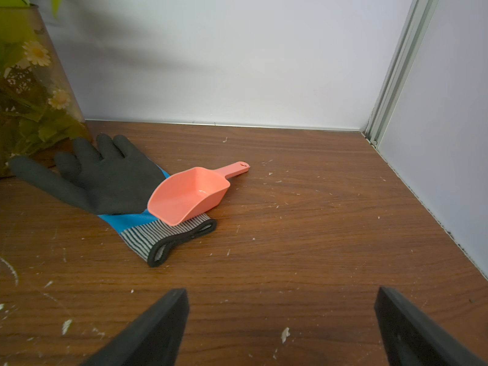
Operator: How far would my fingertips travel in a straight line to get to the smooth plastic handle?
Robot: 0.234 m
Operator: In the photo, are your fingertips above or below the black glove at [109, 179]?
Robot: below
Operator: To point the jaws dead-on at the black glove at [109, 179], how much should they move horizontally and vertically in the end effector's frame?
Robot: left: 0.215 m; down: 0.026 m
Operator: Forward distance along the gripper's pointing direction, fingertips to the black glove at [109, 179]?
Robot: 0.176 m
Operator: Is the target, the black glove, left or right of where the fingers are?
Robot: left
